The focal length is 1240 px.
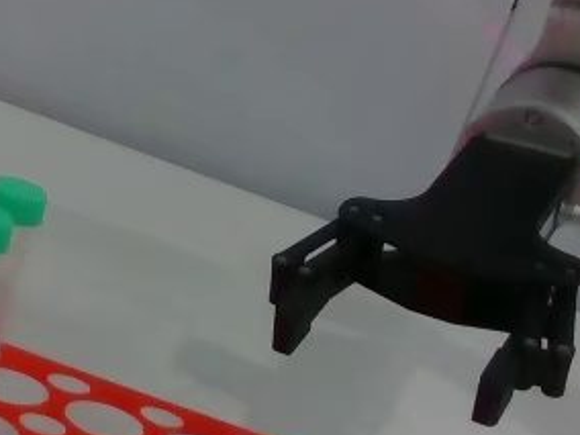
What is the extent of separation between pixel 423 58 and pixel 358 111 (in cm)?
5.8

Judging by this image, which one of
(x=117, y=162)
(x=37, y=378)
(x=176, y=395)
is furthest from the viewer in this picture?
(x=117, y=162)

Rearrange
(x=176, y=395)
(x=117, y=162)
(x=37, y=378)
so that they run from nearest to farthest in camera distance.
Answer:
(x=37, y=378) → (x=176, y=395) → (x=117, y=162)

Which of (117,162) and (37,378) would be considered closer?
(37,378)

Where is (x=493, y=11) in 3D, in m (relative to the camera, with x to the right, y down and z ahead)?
(0.138, -0.141, 0.903)

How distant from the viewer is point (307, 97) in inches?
36.52

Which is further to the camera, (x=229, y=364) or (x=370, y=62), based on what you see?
(x=370, y=62)

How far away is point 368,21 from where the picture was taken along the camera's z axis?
91.0 centimetres

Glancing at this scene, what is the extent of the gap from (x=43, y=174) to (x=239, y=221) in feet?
0.462

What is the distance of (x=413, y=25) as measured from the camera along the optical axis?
909mm

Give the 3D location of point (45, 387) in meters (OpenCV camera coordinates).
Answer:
(-0.089, 0.062, 0.446)

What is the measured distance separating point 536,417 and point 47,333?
290 mm

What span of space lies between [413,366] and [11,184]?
355mm

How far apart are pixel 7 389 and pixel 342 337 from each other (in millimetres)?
291

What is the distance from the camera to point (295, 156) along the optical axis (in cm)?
94.1

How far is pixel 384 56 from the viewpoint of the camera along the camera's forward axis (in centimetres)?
91.6

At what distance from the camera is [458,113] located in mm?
924

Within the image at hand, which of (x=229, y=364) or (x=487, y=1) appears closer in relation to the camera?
(x=229, y=364)

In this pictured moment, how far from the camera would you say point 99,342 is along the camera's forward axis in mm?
605

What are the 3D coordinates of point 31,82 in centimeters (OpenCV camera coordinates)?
(-19.5, -10.3, 93.8)

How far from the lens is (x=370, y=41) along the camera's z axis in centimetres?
91.4

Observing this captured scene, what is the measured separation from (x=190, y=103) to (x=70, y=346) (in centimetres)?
37.6

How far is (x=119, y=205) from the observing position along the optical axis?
0.806 meters
